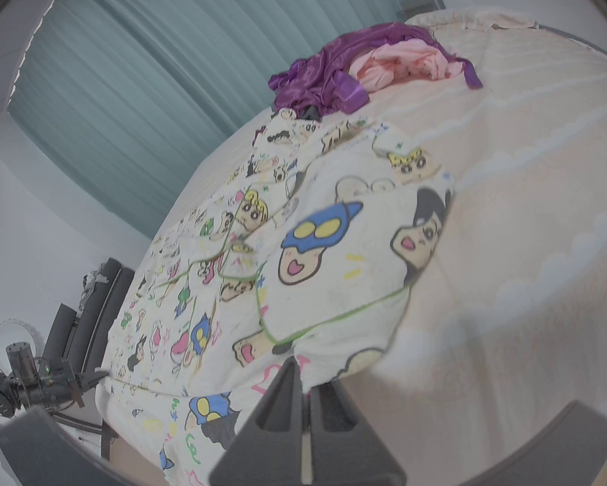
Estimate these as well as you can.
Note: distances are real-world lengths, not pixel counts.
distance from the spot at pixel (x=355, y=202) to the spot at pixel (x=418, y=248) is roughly 39 mm
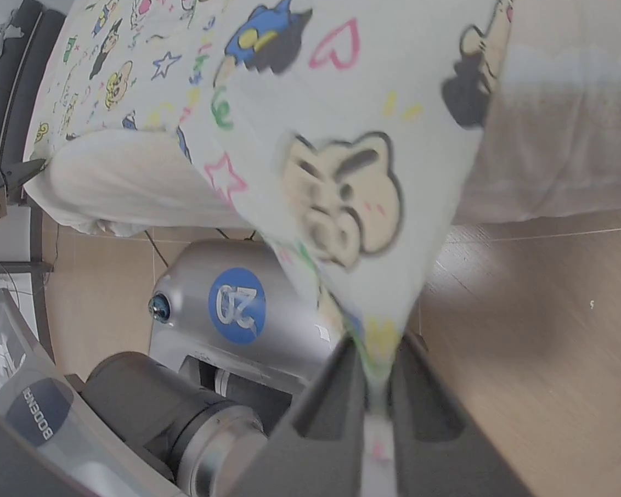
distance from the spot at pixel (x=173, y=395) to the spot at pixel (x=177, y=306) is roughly 174 mm
